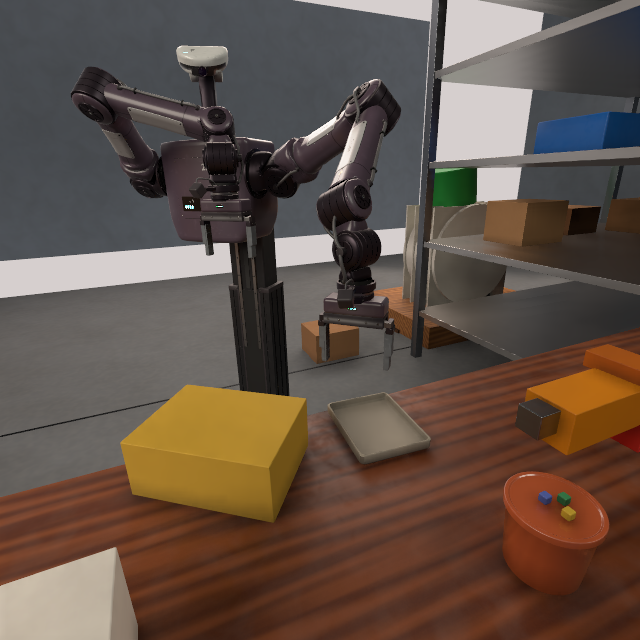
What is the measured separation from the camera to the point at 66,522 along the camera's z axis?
0.57 metres

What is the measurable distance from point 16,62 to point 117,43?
1.61m

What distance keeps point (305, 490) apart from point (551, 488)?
0.34m

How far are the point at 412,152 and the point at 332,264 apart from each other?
5.34 metres

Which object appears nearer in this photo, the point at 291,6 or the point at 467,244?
the point at 467,244

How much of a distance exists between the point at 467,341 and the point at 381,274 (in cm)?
241.2

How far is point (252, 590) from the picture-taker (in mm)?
467

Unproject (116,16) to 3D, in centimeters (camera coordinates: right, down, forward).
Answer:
(-350.0, -522.0, 666.8)

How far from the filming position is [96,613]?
1.084 ft

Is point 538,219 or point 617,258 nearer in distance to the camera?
point 617,258

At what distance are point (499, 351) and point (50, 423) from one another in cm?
255.2

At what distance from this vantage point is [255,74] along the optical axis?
778.6cm

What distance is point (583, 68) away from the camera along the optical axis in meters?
2.12

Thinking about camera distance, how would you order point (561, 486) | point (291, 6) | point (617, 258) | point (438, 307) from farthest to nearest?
point (291, 6), point (438, 307), point (617, 258), point (561, 486)

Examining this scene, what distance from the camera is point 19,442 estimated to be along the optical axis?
2038mm

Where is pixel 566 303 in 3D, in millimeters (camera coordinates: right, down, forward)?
(1802, -121, 2834)

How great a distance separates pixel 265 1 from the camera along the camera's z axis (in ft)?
24.52

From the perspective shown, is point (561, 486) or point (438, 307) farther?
point (438, 307)

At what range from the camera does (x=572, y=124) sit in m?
1.96

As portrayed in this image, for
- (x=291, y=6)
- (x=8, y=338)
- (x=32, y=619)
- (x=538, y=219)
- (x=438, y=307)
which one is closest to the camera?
(x=32, y=619)

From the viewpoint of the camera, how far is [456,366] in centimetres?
273.4

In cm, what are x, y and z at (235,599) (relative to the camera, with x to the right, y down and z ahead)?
(-10.0, 33.0, 45.7)

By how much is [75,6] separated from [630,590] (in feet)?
30.34
